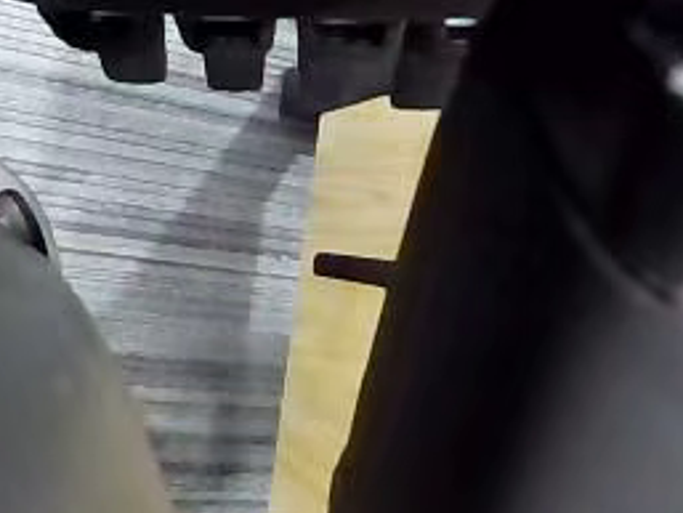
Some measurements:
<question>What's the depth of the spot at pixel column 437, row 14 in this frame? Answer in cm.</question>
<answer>approximately 7.9 centimeters</answer>
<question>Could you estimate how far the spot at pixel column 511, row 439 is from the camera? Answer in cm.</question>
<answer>approximately 6.1 centimeters</answer>
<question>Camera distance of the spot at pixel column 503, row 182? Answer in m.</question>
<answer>approximately 0.060 meters</answer>
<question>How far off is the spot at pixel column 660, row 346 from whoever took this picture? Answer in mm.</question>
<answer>approximately 53 millimeters</answer>
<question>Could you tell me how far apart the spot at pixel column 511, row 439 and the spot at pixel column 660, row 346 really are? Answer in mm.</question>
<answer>approximately 14 millimeters</answer>
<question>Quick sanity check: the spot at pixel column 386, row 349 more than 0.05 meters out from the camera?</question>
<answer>yes</answer>
